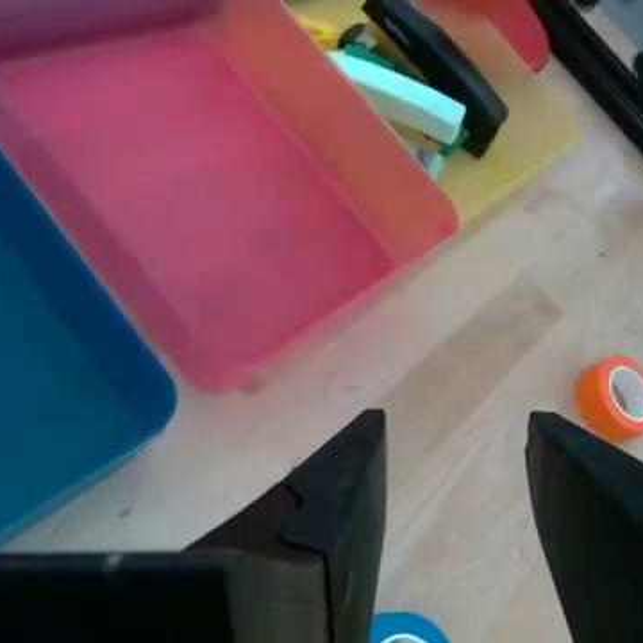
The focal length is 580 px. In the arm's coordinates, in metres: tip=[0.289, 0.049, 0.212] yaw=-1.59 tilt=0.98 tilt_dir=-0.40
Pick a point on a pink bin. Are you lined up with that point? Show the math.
Pink bin: pixel (234, 188)
Spot straight below the gripper: (203, 571)
Gap right in the picture ≈ -0.020 m (as if seen from straight overhead; perspective puts the point's pixel right of the landing spot)
Gap up in the picture ≈ 0.235 m
Picture right, in the arm's axes = (cos(yaw), sin(yaw)) = (cos(-1.59), sin(-1.59)) = (-0.019, -1.000)
Picture up, in the arm's axes = (-sin(yaw), cos(yaw)) = (1.000, -0.019)
Move = gap right × picture right + gap up × picture up = -0.020 × (-0.019, -1.000) + 0.235 × (1.000, -0.019) = (0.235, 0.016) m
Target = tip + move = (0.289, 0.049) + (0.235, 0.016) = (0.524, 0.065) m
Distance to move = √(0.235² + 0.016²) = 0.236 m
Lined up (within 0.02 m)? 0.236 ≥ 0.02, so no
